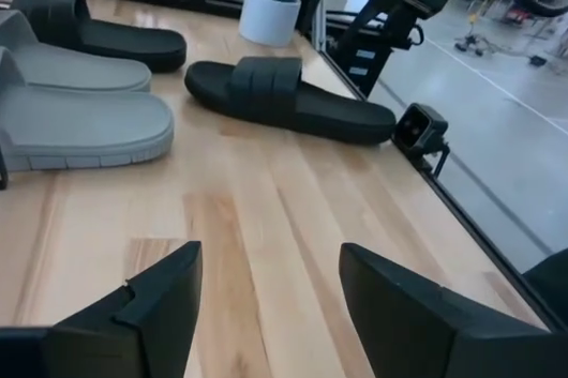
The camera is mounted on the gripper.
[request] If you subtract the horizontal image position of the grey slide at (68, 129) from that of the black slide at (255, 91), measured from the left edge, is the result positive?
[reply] Yes.
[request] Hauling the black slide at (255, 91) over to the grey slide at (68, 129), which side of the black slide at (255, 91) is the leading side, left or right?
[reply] Left.
